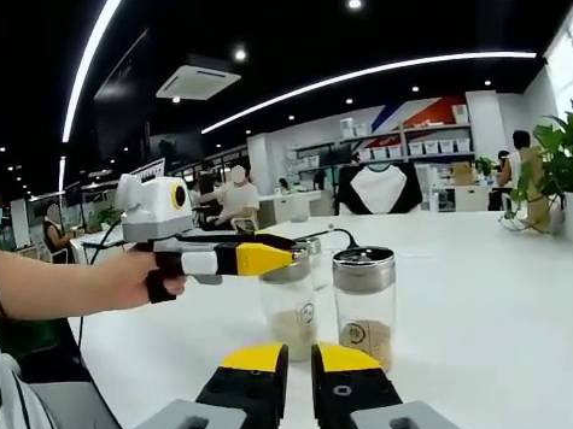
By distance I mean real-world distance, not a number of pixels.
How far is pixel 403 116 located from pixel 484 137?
1.731 metres

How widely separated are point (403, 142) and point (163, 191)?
5.105m

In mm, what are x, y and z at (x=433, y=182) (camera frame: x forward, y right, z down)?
(2296, 1506, -351)

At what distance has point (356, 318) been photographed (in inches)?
7.38

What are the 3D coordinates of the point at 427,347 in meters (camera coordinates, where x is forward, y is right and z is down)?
(0.214, 0.151, 0.142)

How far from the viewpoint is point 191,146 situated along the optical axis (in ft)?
7.211

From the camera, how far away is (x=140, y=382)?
8.18 inches

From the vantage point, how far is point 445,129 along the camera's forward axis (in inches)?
157.85

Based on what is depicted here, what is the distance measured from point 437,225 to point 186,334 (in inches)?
31.39

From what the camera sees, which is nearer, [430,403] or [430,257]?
[430,403]

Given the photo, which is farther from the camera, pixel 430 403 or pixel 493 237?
pixel 493 237

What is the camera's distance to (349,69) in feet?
12.073

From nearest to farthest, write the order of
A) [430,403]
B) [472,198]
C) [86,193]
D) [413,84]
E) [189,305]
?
[430,403]
[189,305]
[472,198]
[413,84]
[86,193]

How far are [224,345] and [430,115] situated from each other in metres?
5.352

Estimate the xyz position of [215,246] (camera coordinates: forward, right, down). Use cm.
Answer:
(21.4, -6.2, 2.7)

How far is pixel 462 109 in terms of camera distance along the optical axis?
3.685m

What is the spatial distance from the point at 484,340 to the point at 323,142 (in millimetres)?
5483

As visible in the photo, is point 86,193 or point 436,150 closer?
point 436,150

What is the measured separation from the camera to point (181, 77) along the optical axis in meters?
2.690

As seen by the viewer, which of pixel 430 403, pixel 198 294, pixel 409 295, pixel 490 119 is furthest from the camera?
pixel 490 119

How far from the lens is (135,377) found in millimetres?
215

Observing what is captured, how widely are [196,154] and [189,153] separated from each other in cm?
6.3

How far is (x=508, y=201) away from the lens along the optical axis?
1792 millimetres
